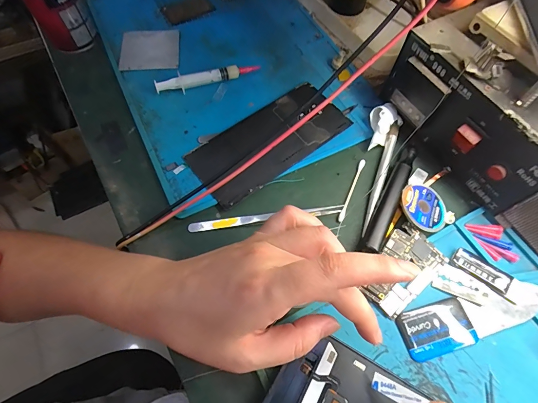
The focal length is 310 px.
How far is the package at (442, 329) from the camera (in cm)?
23.4
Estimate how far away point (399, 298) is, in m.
0.25
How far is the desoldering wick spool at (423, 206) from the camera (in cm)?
27.3
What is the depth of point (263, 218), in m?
0.27
